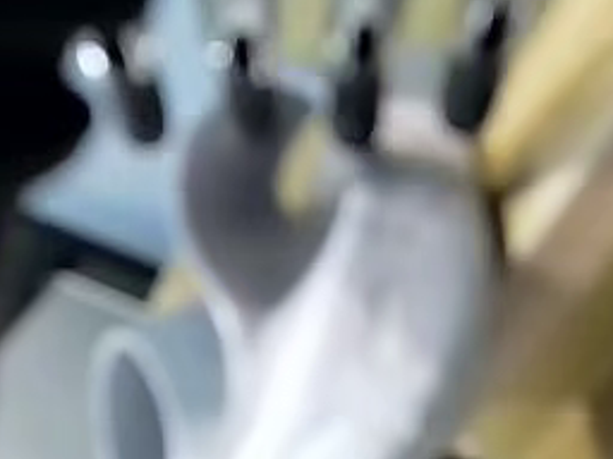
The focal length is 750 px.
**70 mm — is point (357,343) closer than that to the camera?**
no

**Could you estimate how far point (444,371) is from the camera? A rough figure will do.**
159 mm

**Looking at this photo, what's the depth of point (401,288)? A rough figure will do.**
160 mm

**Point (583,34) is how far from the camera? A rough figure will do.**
170 mm

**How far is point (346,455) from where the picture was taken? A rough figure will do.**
171 mm

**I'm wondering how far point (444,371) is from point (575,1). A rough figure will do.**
92 mm

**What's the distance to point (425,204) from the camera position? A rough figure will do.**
160 mm

